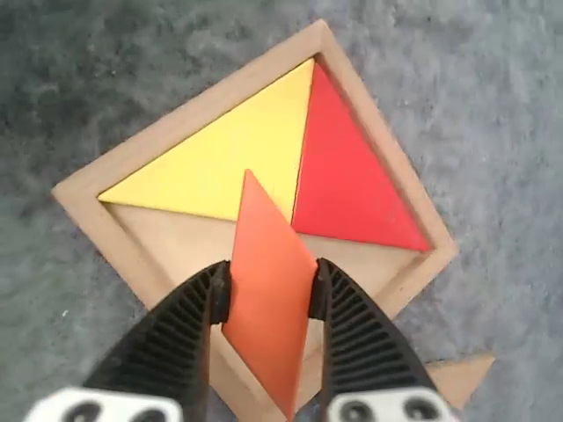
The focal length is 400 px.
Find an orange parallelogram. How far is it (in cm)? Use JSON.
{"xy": [264, 246], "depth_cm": 12.0}
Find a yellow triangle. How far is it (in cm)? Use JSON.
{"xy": [220, 167], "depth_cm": 15.0}
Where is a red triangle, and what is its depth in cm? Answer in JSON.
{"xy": [347, 176], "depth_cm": 17.0}
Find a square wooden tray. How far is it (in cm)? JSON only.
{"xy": [369, 114], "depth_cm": 17.3}
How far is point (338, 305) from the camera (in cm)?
10.5
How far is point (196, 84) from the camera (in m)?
0.156
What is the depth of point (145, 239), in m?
0.144
